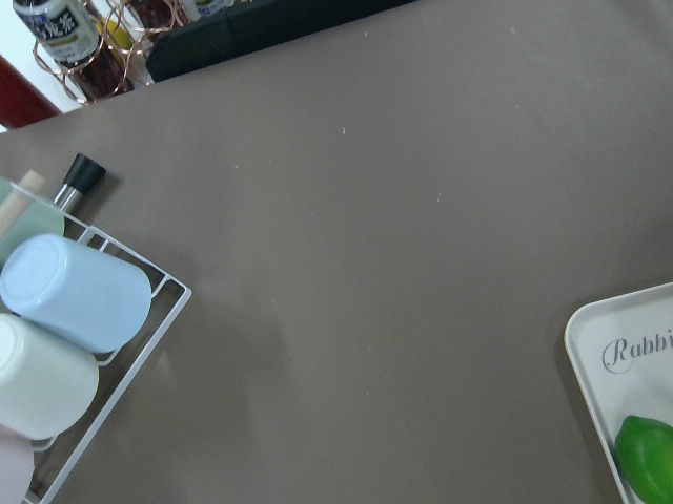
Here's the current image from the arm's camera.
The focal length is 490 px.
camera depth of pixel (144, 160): 0.53 metres.
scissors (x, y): Not found.
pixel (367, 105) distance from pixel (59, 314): 0.35 metres.
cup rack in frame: True.
